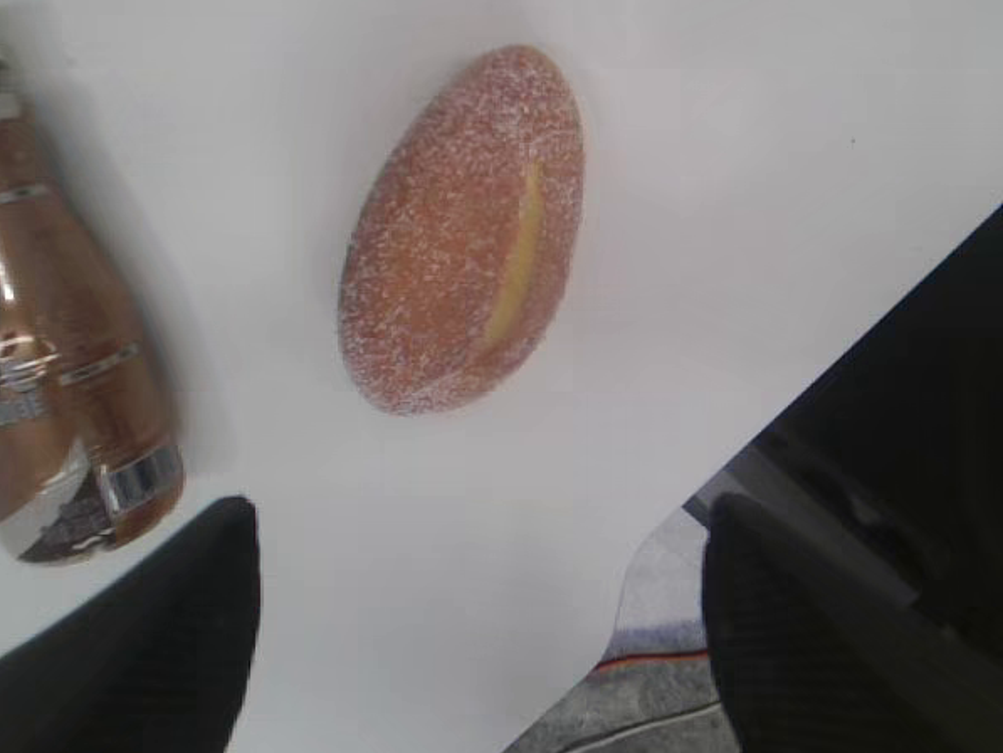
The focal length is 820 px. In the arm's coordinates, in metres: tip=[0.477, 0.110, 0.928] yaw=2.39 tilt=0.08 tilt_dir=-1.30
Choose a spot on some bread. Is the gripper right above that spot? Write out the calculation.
Bread: at (459, 254)
Going straight down, the gripper lands at: (504, 322)
Error right in the picture ~ -0.012 m
Error up in the picture ~ 0.022 m
Picture right, in the arm's axes = (cos(yaw), sin(yaw)) = (cos(2.39), sin(2.39)) = (-0.731, 0.683)
Picture up, in the arm's axes = (-sin(yaw), cos(yaw)) = (-0.683, -0.731)
Move = error right * picture right + error up * picture up = -0.012 * (-0.731, 0.683) + 0.022 * (-0.683, -0.731) = (-0.006, -0.024) m
Goal = tip + move = (0.477, 0.110) + (-0.006, -0.024) = (0.471, 0.086) m
Distance to move = sqrt((-0.006)**2 + (-0.024)**2) = 0.025 m
Lined up (within 0.02 m)? 0.025 >= 0.02, so no
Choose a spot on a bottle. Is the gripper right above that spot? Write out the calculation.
Bottle: at (41, 368)
Going straight down, the gripper lands at: (504, 322)
Error right in the picture ~ -0.130 m
Error up in the picture ~ -0.015 m
Picture right, in the arm's axes = (cos(yaw), sin(yaw)) = (cos(2.39), sin(2.39)) = (-0.731, 0.683)
Picture up, in the arm's axes = (-sin(yaw), cos(yaw)) = (-0.683, -0.731)
Move = error right * picture right + error up * picture up = -0.130 * (-0.731, 0.683) + (-0.015) * (-0.683, -0.731) = (0.105, -0.078) m
Goal = tip + move = (0.477, 0.110) + (0.105, -0.078) = (0.582, 0.032) m
Distance to move = sqrt(0.105**2 + (-0.078)**2) = 0.131 m
Lined up (within 0.02 m)? 0.131 >= 0.02, so no
